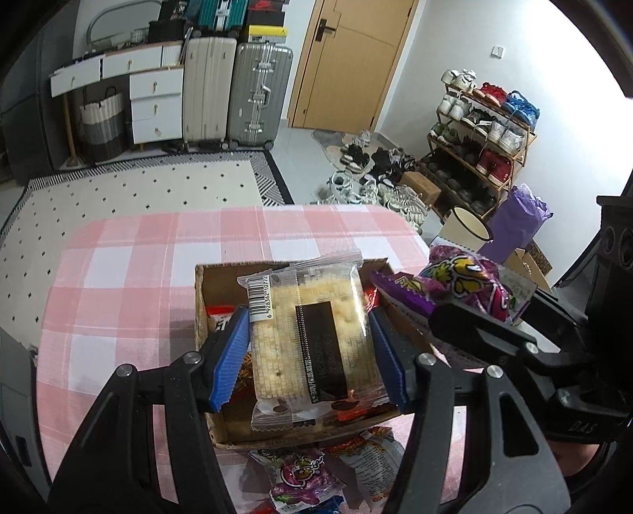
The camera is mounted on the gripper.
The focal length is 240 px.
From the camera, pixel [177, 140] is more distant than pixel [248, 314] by 166.7 cm.
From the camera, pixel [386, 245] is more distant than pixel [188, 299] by 22.3 cm.
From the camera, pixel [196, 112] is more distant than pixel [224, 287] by 137.4 cm.
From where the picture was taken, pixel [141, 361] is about 25.6 cm away.
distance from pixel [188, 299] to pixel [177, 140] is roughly 205.0 cm
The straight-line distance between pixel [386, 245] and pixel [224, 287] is 41.1 cm.
